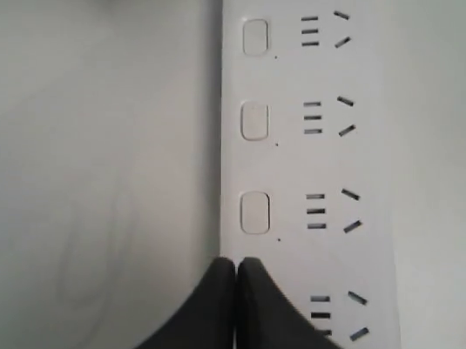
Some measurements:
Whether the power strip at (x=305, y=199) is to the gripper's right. yes
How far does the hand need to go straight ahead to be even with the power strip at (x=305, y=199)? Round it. Estimated 0.06 m.
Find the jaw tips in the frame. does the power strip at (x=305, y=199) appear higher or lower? In the frame, the power strip at (x=305, y=199) appears higher than the jaw tips.
